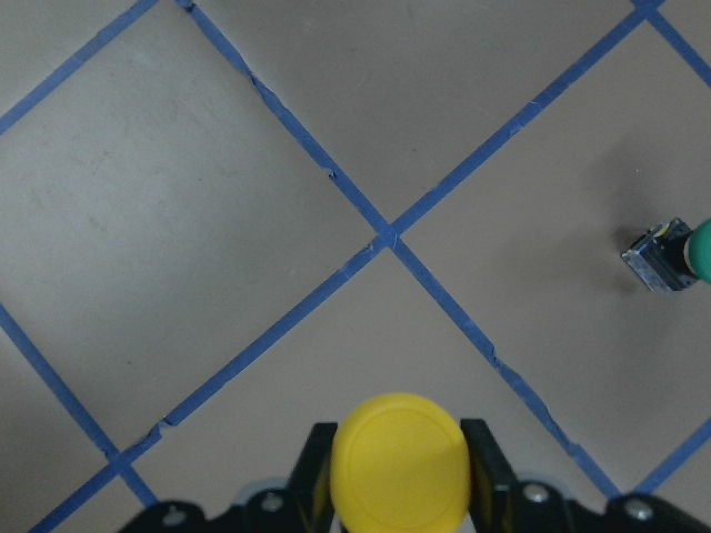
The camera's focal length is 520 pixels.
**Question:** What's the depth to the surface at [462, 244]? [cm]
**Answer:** around 35.5 centimeters

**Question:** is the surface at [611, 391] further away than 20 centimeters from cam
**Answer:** yes

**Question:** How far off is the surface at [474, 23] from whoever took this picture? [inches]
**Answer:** around 14.2 inches

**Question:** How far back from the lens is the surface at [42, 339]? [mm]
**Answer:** around 359 millimeters

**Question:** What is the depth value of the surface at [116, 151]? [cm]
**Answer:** around 36.3 centimeters

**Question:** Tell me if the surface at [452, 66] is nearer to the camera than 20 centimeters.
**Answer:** no

